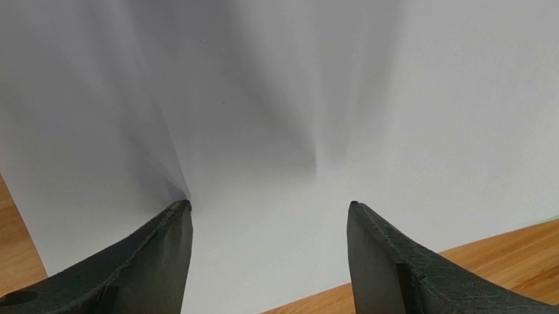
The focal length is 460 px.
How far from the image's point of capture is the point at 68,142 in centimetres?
12.0

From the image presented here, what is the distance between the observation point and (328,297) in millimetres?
224

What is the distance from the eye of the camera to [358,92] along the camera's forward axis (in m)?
0.147

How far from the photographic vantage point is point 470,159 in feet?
0.633

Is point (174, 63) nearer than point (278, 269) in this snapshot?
Yes

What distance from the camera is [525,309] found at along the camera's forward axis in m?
0.068

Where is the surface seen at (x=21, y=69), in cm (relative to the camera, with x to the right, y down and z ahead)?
(-6.0, -2.0, 10.4)

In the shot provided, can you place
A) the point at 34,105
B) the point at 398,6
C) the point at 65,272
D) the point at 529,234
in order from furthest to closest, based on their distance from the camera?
the point at 529,234
the point at 398,6
the point at 34,105
the point at 65,272

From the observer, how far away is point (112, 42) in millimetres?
108

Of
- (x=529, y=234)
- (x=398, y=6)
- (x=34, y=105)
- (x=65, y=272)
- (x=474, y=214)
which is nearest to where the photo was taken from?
(x=65, y=272)

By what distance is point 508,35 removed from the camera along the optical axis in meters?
0.156

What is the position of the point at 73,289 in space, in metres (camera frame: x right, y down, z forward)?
(-0.035, 0.022, 0.076)

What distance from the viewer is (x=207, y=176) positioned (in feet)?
0.476

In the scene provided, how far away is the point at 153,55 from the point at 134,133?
0.078 ft

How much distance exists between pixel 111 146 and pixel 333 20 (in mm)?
71

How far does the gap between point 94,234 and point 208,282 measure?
0.177 ft

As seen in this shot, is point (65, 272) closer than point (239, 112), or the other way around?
point (65, 272)

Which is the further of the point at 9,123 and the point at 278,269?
the point at 278,269

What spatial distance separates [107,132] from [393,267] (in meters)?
0.081

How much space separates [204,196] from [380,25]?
0.251ft

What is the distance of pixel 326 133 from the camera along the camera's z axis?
152mm

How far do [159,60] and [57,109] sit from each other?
0.029 meters

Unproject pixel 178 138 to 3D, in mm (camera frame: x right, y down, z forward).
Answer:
(-29, -5, 132)
